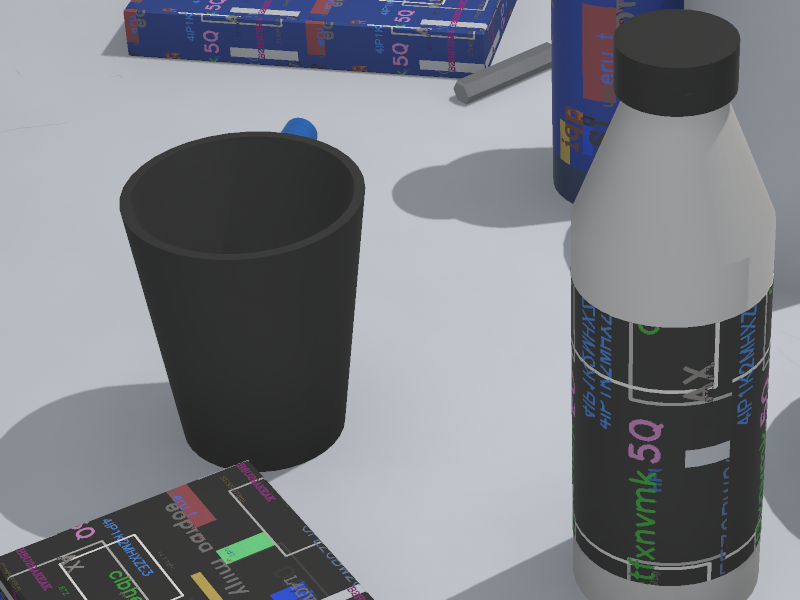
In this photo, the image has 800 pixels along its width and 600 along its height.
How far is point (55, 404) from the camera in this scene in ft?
2.403

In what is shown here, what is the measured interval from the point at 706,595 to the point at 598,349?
8.1cm

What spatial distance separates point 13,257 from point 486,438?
191 mm

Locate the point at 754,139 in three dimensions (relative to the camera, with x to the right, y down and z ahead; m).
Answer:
(0.110, -0.050, 0.738)

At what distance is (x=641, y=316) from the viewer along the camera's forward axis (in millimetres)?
581

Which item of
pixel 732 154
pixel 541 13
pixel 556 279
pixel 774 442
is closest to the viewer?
pixel 732 154

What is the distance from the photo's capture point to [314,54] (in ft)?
2.956

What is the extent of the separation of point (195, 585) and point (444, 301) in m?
0.182

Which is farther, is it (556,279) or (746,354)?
(556,279)

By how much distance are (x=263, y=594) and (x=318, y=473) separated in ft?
0.293

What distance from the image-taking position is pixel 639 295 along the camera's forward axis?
57.8 centimetres

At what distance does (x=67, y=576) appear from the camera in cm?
62.2

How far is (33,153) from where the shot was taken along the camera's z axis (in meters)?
0.862

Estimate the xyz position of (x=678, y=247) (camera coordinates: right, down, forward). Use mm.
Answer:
(67, -13, 570)

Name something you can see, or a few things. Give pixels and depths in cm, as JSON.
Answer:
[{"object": "cup", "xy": [255, 309], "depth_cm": 65.8}, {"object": "bottle", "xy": [671, 325], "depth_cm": 58.0}]

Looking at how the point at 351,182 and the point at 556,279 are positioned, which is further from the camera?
the point at 556,279

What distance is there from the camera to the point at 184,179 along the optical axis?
700mm

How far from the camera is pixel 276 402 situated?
26.86 inches
